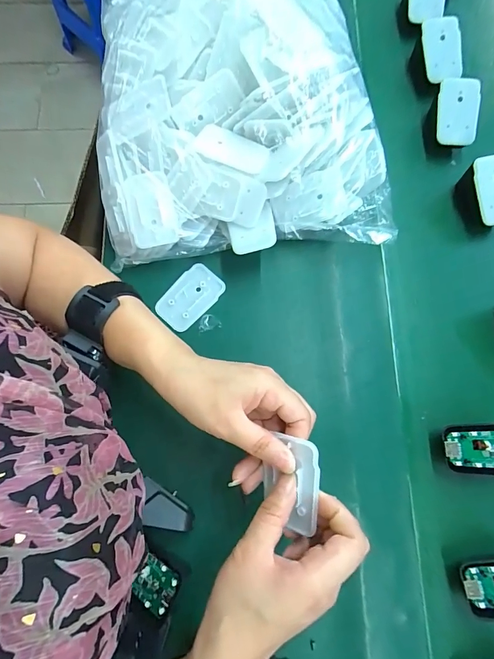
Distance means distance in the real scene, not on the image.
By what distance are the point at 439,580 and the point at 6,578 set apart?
0.33 m

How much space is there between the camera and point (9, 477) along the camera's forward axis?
0.563ft

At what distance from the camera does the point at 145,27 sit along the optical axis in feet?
1.09

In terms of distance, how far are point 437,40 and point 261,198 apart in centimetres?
26.8

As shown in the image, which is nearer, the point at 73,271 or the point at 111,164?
the point at 73,271

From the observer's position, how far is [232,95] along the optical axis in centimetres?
32.8

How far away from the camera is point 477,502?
1.060 feet

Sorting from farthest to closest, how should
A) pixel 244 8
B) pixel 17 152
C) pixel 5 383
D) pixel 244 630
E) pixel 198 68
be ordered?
1. pixel 17 152
2. pixel 198 68
3. pixel 244 8
4. pixel 244 630
5. pixel 5 383

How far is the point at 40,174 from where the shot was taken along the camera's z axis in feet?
3.96

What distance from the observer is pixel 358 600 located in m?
0.30

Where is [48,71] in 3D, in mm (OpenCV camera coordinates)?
(-682, -887, 1224)

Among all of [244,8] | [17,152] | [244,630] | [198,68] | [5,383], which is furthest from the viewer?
[17,152]

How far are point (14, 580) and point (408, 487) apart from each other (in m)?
0.31

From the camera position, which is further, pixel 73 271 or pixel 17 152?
pixel 17 152

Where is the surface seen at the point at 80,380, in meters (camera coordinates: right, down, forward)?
(-0.108, 0.033, 0.231)

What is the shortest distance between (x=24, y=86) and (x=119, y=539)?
1.63 m

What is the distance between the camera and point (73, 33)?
44.47 inches

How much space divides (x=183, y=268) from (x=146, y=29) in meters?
0.22

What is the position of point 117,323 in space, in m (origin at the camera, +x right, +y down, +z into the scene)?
(-0.098, -0.005, 0.270)

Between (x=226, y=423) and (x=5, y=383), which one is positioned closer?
(x=5, y=383)

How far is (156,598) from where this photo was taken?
0.28 metres

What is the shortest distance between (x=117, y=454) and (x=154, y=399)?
0.09 m

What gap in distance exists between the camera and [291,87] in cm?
30.0
